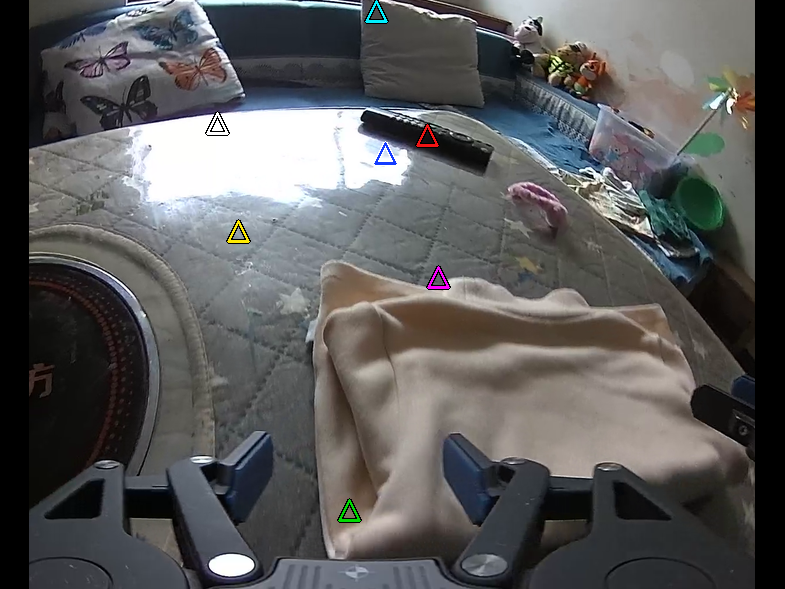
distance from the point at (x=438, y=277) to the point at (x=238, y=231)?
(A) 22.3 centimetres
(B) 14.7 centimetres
(B) 14.7 centimetres
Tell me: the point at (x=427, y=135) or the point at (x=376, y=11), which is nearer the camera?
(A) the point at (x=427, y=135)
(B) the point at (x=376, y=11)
(A) the point at (x=427, y=135)
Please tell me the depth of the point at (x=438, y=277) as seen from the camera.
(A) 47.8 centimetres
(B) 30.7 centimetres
(B) 30.7 centimetres
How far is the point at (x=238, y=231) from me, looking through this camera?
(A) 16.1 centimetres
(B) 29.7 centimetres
(B) 29.7 centimetres
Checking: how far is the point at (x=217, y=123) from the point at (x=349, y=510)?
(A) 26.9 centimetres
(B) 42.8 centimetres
(B) 42.8 centimetres
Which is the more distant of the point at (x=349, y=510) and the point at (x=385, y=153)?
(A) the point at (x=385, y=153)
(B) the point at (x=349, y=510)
(A) the point at (x=385, y=153)
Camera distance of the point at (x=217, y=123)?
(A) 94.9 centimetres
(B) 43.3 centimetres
(B) 43.3 centimetres
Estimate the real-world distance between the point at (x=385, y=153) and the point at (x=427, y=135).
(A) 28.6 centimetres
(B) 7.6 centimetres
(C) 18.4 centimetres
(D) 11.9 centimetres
(B) 7.6 centimetres
